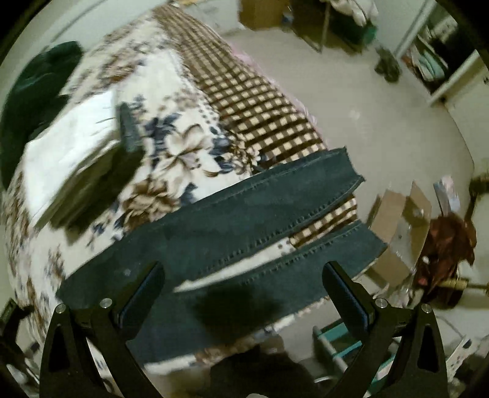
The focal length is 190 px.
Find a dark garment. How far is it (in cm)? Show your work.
Pixel: (197, 239)
Opposite edges: (195, 203), (223, 267)
Apparent size = sqrt((223 - 195)**2 + (267 - 203)**2) = 70 px
True size ~ 12.0 cm
Depth = focal length * true size / apparent size = 190 * 12.0 / 70 = 32.6 cm
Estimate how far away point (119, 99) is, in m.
0.385
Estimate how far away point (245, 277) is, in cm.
30.7
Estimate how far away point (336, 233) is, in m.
0.320
